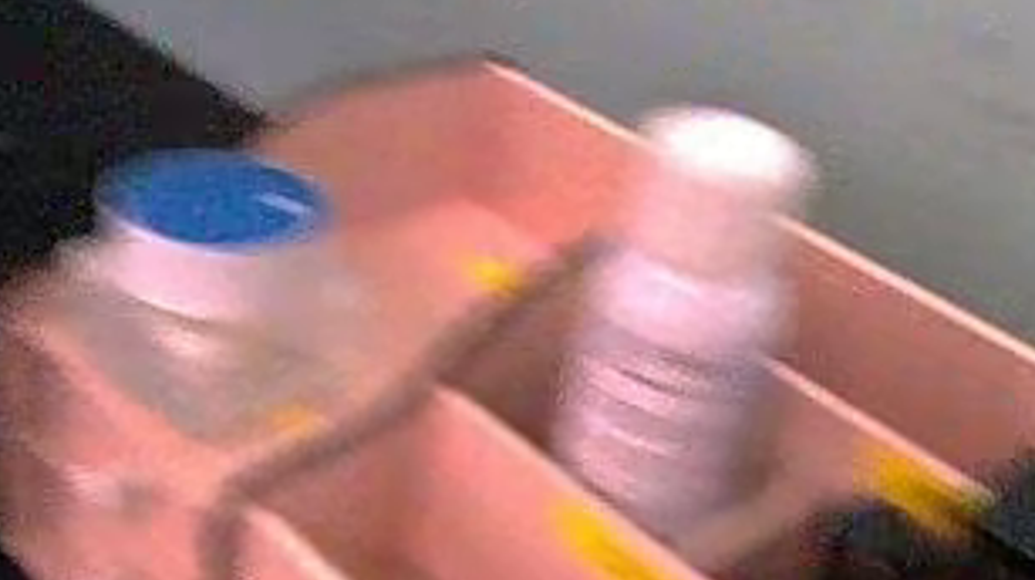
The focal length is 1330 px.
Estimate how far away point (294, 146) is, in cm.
41.8
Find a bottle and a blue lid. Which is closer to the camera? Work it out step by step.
Bottle: pixel (686, 305), depth ~ 29.4 cm
Blue lid: pixel (197, 197), depth ~ 33.5 cm
Comparison: 29.4 < 33.5
Answer: bottle
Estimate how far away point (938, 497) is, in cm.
31.3
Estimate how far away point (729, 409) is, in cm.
30.6
